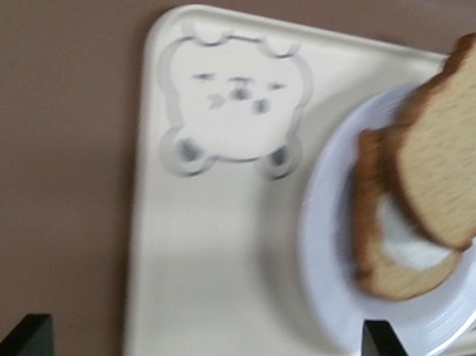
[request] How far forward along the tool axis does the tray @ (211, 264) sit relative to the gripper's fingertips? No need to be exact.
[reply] Approximately 0.19 m.
